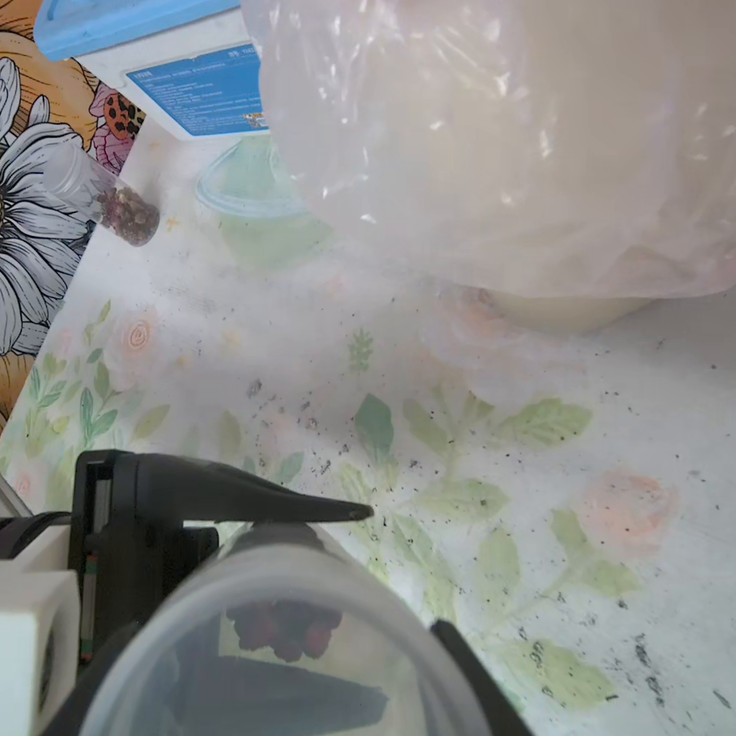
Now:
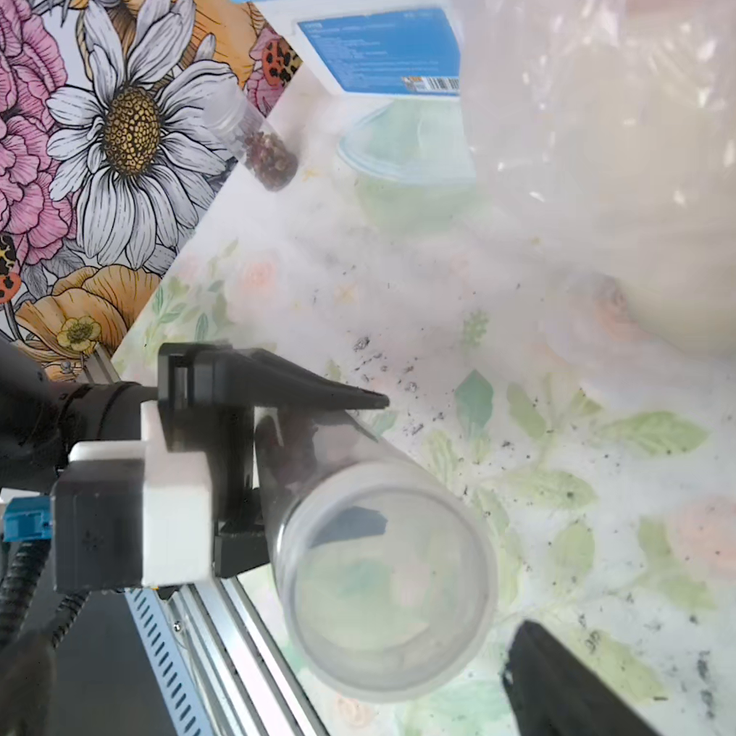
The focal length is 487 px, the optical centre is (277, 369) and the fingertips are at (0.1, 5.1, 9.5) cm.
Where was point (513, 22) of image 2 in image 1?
[295, 31]
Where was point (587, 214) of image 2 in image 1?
[423, 229]
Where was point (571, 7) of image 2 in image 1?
[347, 4]
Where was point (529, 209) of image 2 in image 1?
[367, 233]
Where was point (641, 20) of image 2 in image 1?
[420, 10]
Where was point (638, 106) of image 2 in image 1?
[441, 106]
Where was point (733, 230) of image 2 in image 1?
[566, 222]
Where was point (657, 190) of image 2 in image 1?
[483, 194]
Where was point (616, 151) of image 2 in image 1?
[432, 158]
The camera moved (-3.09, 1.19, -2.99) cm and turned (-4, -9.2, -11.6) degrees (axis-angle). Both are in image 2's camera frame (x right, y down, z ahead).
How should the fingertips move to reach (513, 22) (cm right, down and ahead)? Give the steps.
In image 1: (295, 31)
Lens distortion: small, but non-square pixels can throw off triangulation
Depth: about 15.6 cm
Right of the camera: about 7.6 cm
Down from the camera: about -10.4 cm
From the fingertips = (right, down, depth) - fingertips = (7.6, -10.4, 15.6) - (0.1, 5.1, 9.5) = (7.5, -15.5, 6.1) cm
Between the fingers? no
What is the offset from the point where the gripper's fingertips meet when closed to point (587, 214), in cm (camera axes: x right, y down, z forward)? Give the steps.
In image 1: (423, 229)
Lens distortion: small, but non-square pixels can throw off triangulation
Depth: about 17.1 cm
Right of the camera: about 10.9 cm
Down from the camera: about -5.1 cm
From the fingertips = (right, down, depth) - fingertips = (10.9, -5.1, 17.1) - (0.1, 5.1, 9.5) = (10.8, -10.2, 7.6) cm
Between the fingers? no
